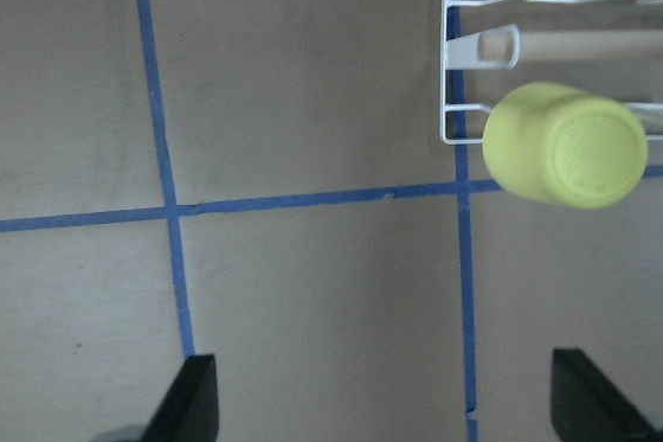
Seen from the wrist camera, the yellow cup sits off the gripper axis vertically, at 5.7 cm up.
The side-to-side move that centers the gripper on the yellow cup is 10.3 cm right.
The remaining forward travel before the fingers are even with the yellow cup is 12.6 cm.
